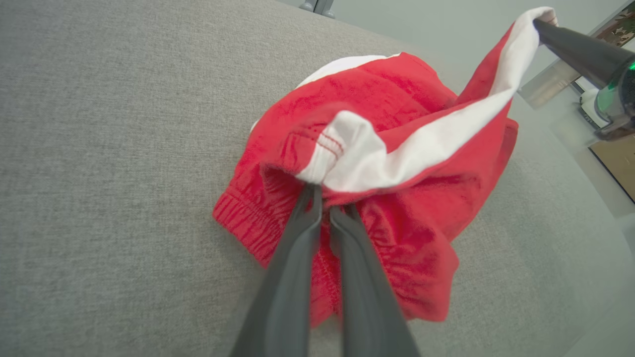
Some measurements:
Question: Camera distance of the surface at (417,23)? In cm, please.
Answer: I'd say 73.4 centimetres.

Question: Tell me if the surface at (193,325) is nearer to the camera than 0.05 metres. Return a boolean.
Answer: false

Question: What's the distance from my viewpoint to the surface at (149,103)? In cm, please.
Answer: 15.7 centimetres or so.

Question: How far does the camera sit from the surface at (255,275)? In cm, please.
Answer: 13.4 centimetres from the camera.

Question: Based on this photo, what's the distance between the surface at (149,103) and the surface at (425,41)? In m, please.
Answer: 0.872 metres

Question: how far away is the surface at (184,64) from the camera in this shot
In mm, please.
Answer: Looks like 186 millimetres.

